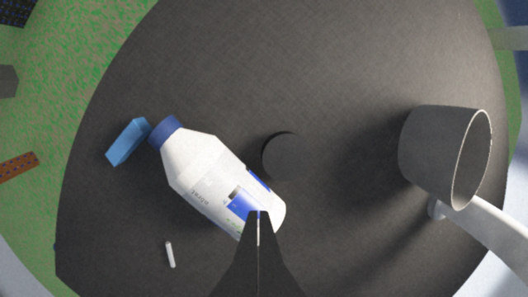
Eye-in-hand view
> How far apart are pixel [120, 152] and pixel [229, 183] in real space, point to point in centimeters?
11
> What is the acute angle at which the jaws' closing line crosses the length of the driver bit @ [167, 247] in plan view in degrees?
85
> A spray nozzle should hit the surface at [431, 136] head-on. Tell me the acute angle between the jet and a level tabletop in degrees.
2
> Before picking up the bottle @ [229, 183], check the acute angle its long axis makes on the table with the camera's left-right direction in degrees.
47
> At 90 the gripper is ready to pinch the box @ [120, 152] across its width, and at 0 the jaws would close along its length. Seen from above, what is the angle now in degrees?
38
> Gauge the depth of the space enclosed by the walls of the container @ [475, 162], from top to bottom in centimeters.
9
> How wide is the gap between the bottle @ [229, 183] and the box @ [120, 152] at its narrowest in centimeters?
1
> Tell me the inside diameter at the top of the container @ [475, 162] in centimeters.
11
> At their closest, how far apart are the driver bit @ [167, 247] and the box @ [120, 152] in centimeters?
11
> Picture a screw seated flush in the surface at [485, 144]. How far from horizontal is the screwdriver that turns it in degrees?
1
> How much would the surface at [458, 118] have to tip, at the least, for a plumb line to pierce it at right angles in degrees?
89
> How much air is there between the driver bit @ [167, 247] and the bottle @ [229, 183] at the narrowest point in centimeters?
9
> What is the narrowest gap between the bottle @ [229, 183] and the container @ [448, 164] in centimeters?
16
